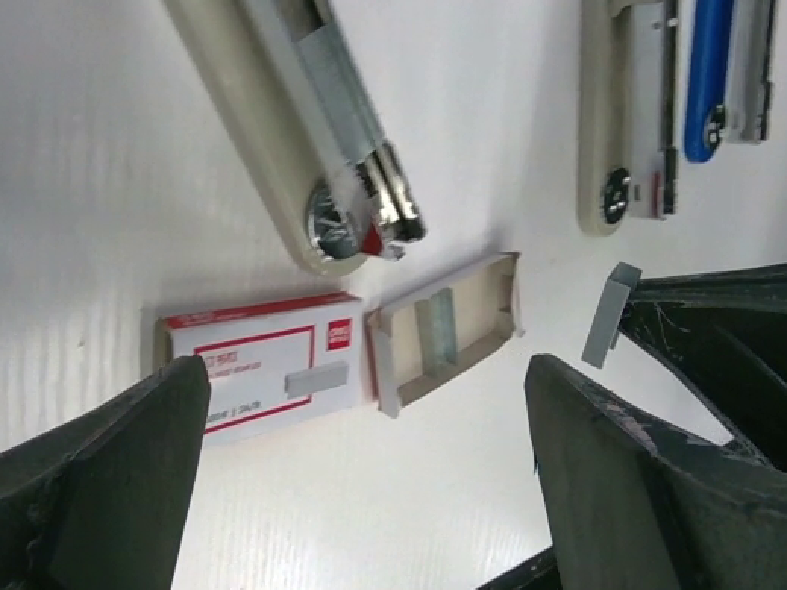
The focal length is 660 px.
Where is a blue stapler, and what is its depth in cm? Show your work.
Pixel: (727, 96)
Edges: (693, 37), (769, 44)
Size in the image = sqrt((769 - 693)^2 + (44 - 37)^2) = 76 px
Real size ≈ 3.8 cm
Depth = focal length * real size / size in the image = 660 * 3.8 / 76 = 33.0 cm
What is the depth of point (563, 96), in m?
0.283
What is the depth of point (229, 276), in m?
0.194
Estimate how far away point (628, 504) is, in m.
0.090
